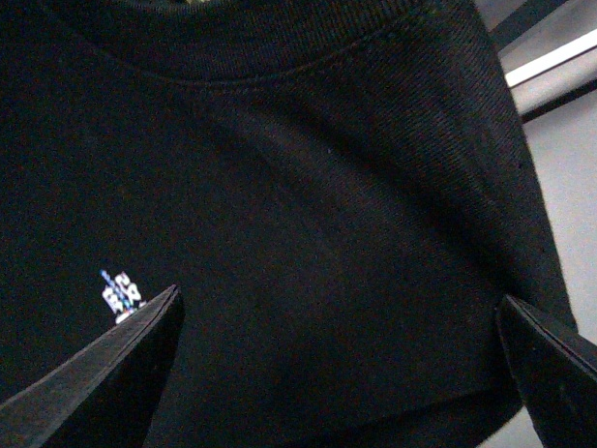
Operator: Where along the depth axis is the point at (x=166, y=281), counting from the camera?
(1) 96 mm
(2) 156 mm
Robot: (2) 156 mm
Operator: I'm trying to tell which is farther from the camera, the black shirt @ (x=312, y=186) or the point at (x=56, y=374).
(1) the point at (x=56, y=374)
(2) the black shirt @ (x=312, y=186)
Robot: (2) the black shirt @ (x=312, y=186)
Operator: what is distance of the point at (x=184, y=52) to the camera
(1) 429 mm
(2) 98 mm
(3) 205 mm
Robot: (2) 98 mm
Operator: what is distance of the point at (x=529, y=351) to the camera
(1) 86 mm
(2) 39 mm
Robot: (1) 86 mm
Operator: What's the distance to the point at (x=307, y=54) from the camera position?
(1) 81 mm
(2) 169 mm
Robot: (1) 81 mm
Operator: i need the depth for the point at (x=242, y=41)
(1) 88 mm
(2) 56 mm
(3) 35 mm
(4) 138 mm
Robot: (1) 88 mm
Operator: Depth reading at the point at (x=116, y=34)?
(1) 336 mm
(2) 108 mm
(3) 190 mm
(4) 594 mm
Robot: (2) 108 mm
